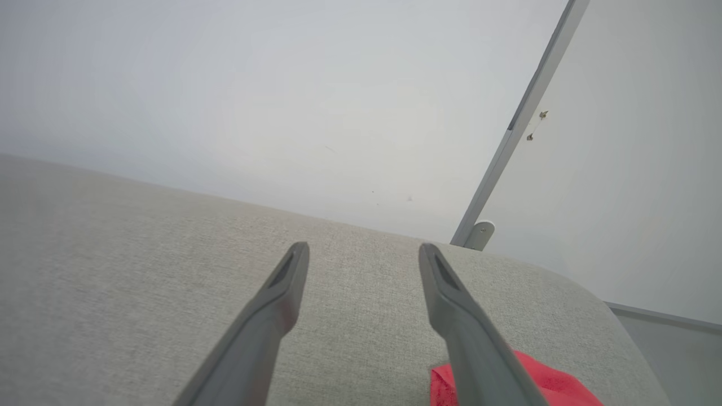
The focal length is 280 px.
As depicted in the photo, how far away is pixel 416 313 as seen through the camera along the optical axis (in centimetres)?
25.0

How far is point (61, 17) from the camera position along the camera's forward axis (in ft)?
1.100

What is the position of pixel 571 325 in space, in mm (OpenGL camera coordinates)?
(217, -126, -280)

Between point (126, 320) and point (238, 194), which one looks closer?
point (126, 320)

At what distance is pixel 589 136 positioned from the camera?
1.421ft

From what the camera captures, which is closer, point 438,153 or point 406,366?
point 406,366

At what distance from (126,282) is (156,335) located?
6.1 cm

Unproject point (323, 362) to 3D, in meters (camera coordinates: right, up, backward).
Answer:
(-0.026, -0.116, -0.201)

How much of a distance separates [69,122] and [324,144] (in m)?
0.421

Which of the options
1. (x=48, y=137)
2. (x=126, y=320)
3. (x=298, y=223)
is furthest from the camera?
(x=48, y=137)

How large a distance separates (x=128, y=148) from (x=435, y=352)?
1.786 feet

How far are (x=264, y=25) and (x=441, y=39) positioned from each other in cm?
21.5

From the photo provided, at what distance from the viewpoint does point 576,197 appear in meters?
0.506

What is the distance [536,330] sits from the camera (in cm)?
26.4

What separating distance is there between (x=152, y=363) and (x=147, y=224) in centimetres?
15.2

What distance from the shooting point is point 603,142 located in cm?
43.7

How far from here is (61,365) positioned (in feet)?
0.546

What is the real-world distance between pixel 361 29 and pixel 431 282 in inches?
13.17

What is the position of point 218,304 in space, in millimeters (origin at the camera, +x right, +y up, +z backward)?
(-112, -81, -219)

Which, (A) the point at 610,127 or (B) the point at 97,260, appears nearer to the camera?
(B) the point at 97,260

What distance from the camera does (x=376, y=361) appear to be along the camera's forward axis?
0.210m

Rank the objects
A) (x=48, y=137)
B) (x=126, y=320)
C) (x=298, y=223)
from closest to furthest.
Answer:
(x=126, y=320) → (x=298, y=223) → (x=48, y=137)

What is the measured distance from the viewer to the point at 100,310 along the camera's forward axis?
19.8cm
